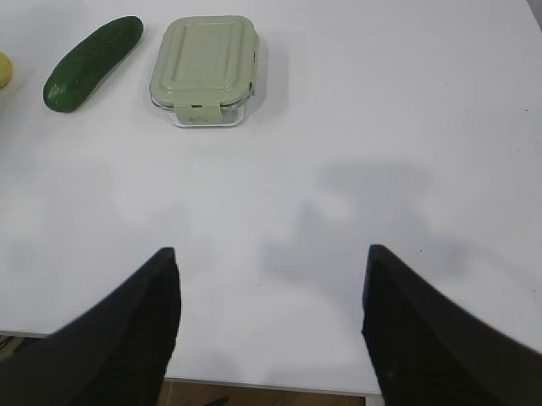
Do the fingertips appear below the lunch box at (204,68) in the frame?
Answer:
yes
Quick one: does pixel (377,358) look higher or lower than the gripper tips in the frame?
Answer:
lower
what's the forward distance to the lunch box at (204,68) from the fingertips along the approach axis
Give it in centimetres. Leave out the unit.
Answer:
33.9
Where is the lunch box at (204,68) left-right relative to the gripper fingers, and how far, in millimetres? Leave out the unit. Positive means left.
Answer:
59
